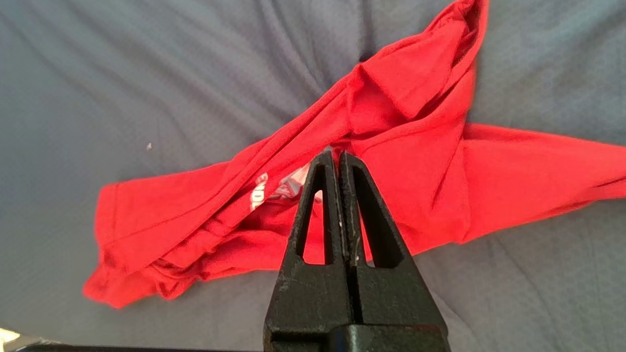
For this image, determine the depth of the spot at (496, 286). No need to be exact. Don't use digits.
Two hundred ninety-nine millimetres
How far does the spot at (180, 133) lie from the point of view of this shot? No need to be exact. Don't use digits.
Three hundred eighty-three millimetres
Tell me how far into the scene the spot at (292, 63) sits, measured from the camera. No need to be exact. Don't use digits.
Three hundred fifty-seven millimetres
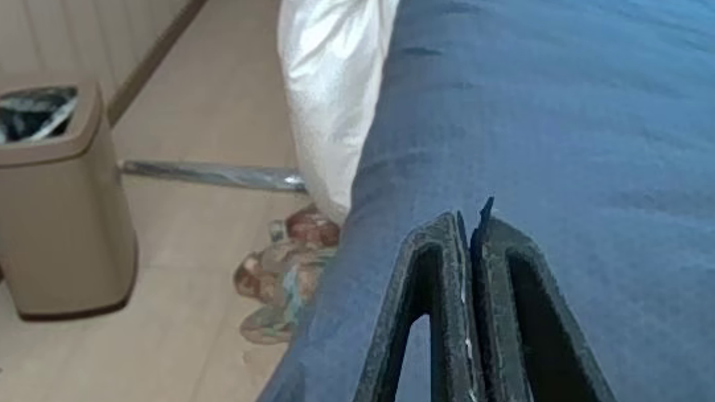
For this image, determine the depth of the spot at (227, 117). No need to be exact. Don't use digits.
One thousand six hundred twenty-five millimetres
How far does the spot at (238, 374) lie from the point of view of this shot? No need to be exact. Don't use digits.
One thousand one hundred four millimetres
Tell me how far into the scene the spot at (698, 282) sits, measured from the camera. No need to be exact. Don't use digits.
Three hundred ninety-five millimetres
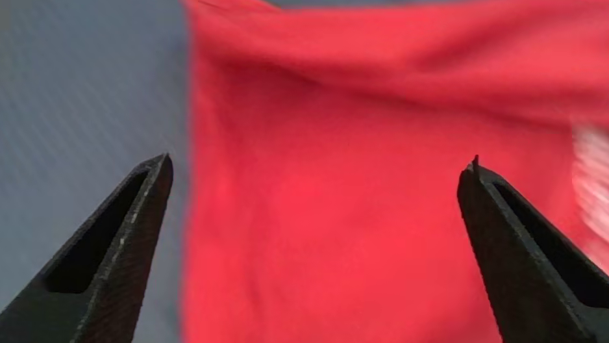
For this image, determine the depth of the spot at (362, 273). No need to be exact. Don't use digits.
Two hundred nineteen millimetres
How far does the spot at (217, 249) lie from the point of view of this shot? No need to be exact. Don't use digits.
Two hundred thirteen millimetres
Tell me how far into the scene the spot at (273, 167) sits, measured from the camera. No need to be exact. Don't use digits.
Two hundred twenty-two millimetres
